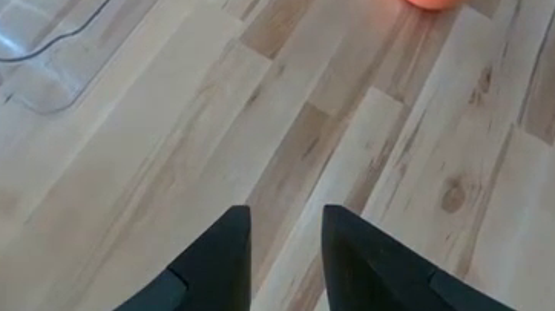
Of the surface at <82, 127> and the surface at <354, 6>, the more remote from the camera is the surface at <354, 6>.
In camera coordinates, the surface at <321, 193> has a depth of 42.2 centimetres.
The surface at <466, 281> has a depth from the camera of 42.1 centimetres.
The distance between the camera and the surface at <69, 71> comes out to 41.4 centimetres.
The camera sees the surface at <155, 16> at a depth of 44.8 centimetres.
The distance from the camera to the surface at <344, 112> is 45.3 centimetres.
